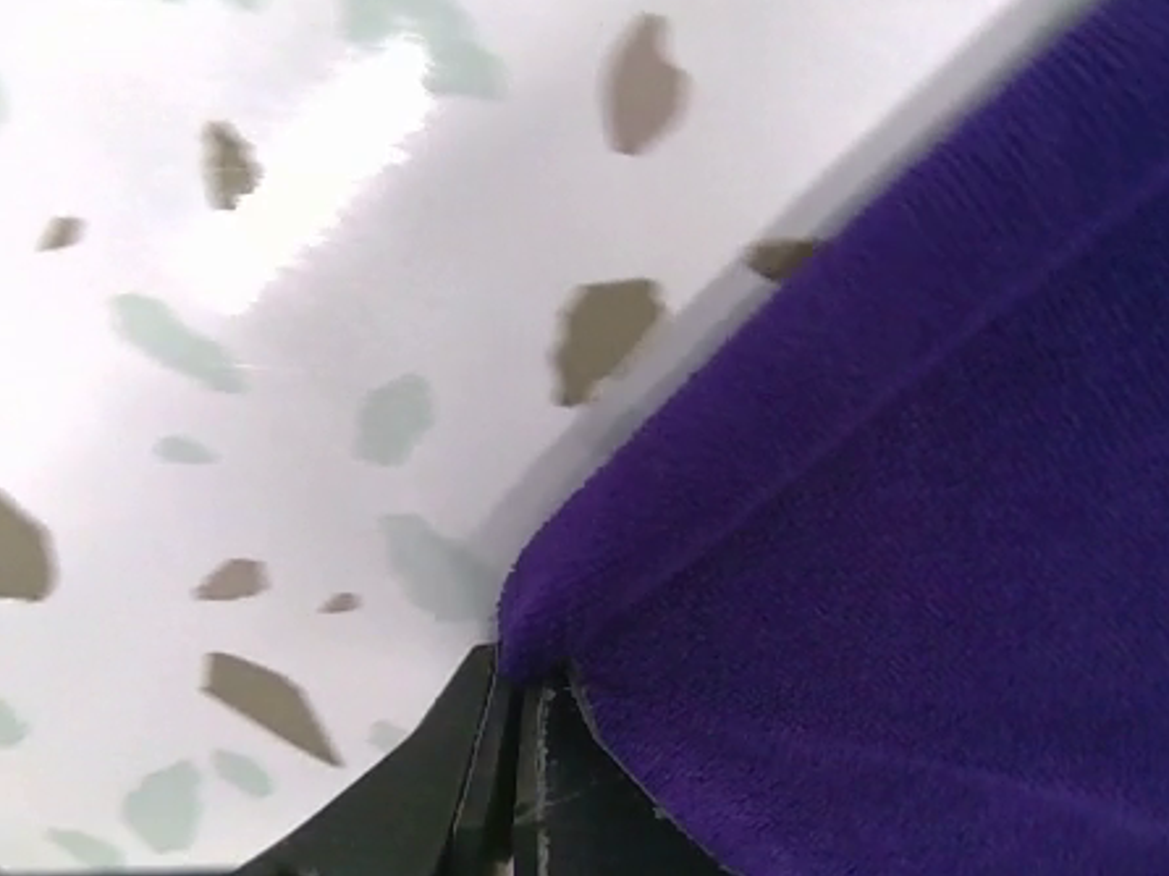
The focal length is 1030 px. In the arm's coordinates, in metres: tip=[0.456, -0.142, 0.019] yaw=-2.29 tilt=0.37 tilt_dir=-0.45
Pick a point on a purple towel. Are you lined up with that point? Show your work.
Purple towel: at (989, 586)
Spot straight below the gripper: (523, 654)
Gap right in the picture ≈ 0.063 m
Gap up in the picture ≈ 0.017 m
Picture right, in the arm's axes = (cos(yaw), sin(yaw)) = (cos(-2.29), sin(-2.29)) = (-0.659, -0.752)
Picture up, in the arm's axes = (-sin(yaw), cos(yaw)) = (0.752, -0.659)
Move = gap right × picture right + gap up × picture up = 0.063 × (-0.659, -0.752) + 0.017 × (0.752, -0.659) = (-0.029, -0.059) m
New position = tip + move = (0.456, -0.142) + (-0.029, -0.059) = (0.427, -0.201) m
Length of the move = √((-0.029)² + (-0.059)²) = 0.066 m
Lined up (within 0.02 m)? 0.066 ≥ 0.02, so no
